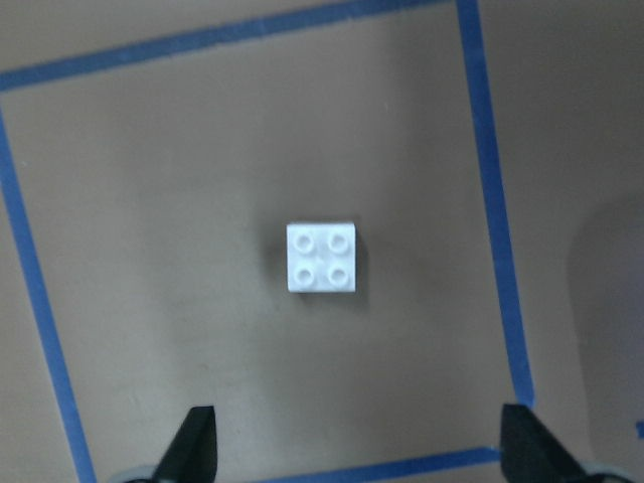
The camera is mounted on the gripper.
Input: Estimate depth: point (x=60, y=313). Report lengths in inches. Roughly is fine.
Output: It's about 10 inches away.
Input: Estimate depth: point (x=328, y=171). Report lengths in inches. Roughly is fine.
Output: It's about 9 inches away.
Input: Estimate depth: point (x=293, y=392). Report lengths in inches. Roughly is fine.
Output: It's about 10 inches away.
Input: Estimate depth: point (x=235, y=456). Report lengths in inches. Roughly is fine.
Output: It's about 10 inches away.
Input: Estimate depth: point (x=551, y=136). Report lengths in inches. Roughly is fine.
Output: It's about 9 inches away.
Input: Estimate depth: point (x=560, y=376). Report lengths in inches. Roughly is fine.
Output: It's about 10 inches away.
